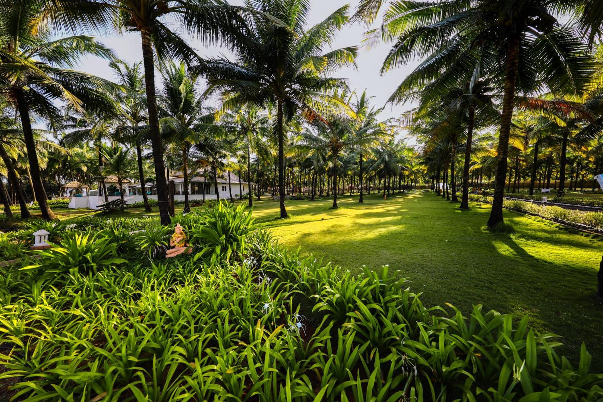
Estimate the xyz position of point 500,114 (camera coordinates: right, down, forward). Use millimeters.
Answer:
(11632, -5072, 12242)

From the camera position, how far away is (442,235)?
715cm

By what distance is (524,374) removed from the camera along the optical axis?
1.34m

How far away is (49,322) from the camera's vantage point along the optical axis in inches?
102

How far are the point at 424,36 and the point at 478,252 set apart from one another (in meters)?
6.80

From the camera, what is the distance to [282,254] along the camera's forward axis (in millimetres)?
4133

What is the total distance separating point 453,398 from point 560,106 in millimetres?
12116

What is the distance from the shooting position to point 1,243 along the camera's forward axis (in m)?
5.94

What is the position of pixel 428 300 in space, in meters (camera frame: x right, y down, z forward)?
(1.94, 1.52, 3.20)

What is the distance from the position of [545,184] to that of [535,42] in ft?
177

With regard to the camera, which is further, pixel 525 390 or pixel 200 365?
pixel 200 365

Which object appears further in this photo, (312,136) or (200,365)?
(312,136)

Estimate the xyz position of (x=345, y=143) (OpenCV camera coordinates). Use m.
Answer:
(3.74, -4.86, 17.77)

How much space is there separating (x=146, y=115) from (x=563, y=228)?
23.8m

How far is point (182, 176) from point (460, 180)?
7607cm

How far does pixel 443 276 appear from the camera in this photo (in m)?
4.00

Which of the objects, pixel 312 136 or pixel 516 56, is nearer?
pixel 516 56

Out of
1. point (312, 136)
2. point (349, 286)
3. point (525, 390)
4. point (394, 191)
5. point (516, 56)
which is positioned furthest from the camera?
point (394, 191)

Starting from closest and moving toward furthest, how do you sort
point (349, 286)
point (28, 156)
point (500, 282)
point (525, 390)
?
point (525, 390) → point (349, 286) → point (500, 282) → point (28, 156)

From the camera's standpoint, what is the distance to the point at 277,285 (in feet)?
10.5

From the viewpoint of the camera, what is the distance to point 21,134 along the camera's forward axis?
1479 cm

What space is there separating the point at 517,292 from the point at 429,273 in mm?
1212

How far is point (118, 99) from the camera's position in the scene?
41.3 feet
